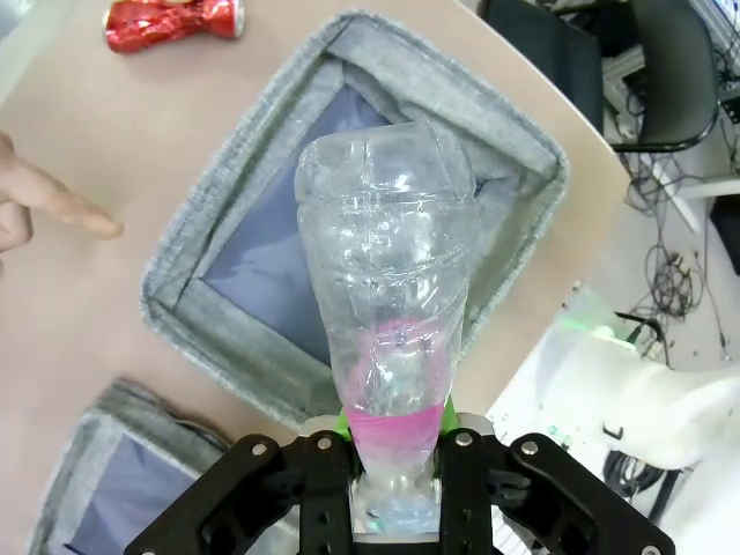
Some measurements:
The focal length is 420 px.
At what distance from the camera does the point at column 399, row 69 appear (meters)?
about 0.288 meters

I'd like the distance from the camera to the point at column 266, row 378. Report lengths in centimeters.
about 33.0 centimeters

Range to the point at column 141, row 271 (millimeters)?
about 324 millimeters

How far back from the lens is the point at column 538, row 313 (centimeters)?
about 39.5 centimeters

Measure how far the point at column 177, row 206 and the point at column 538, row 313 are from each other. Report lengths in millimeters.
about 351 millimeters

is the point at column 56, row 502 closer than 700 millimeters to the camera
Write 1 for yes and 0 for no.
1

